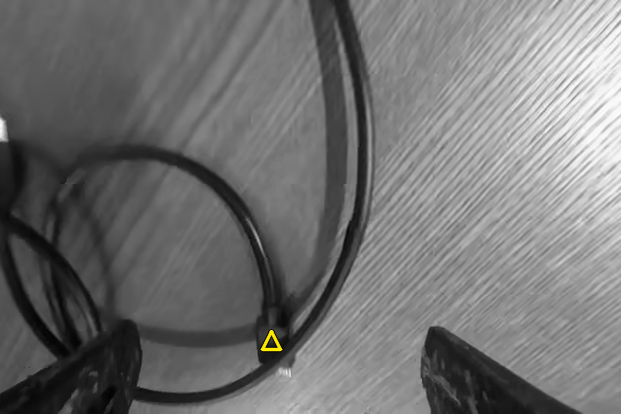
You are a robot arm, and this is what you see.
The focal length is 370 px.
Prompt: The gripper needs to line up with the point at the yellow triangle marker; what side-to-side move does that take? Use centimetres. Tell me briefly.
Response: Estimate: 0.5 centimeters to the left.

